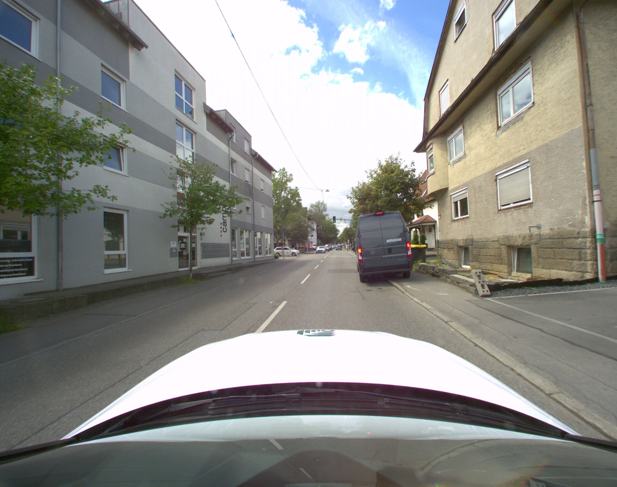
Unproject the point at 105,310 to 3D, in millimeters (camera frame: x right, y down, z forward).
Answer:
(-5791, 1882, 6440)

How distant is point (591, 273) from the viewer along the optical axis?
615 cm

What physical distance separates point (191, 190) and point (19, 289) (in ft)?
19.3

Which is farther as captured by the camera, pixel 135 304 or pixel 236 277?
pixel 236 277

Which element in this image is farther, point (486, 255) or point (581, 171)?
point (486, 255)

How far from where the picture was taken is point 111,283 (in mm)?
9194

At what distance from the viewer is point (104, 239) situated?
362 inches

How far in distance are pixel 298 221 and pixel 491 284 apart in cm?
3955

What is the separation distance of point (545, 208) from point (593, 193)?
1.29 m

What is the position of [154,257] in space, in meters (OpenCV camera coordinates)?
(-7.84, 0.77, 11.42)

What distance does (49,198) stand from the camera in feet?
18.3

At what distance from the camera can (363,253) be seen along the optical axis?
8.88 m

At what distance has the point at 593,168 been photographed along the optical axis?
608 cm

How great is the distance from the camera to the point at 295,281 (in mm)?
10271

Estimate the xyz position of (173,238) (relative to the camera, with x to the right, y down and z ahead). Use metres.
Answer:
(-7.63, -0.17, 12.63)

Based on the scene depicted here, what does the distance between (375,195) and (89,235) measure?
16888 millimetres

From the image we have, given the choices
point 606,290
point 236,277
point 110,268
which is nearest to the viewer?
point 606,290

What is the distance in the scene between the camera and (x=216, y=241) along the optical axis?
1656cm

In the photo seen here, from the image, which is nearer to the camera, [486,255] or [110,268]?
[110,268]

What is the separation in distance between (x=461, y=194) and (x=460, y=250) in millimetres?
2963

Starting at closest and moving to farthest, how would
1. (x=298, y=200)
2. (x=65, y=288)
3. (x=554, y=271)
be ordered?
1. (x=554, y=271)
2. (x=65, y=288)
3. (x=298, y=200)

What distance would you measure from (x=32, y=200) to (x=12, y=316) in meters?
2.69

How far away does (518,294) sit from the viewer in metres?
5.95
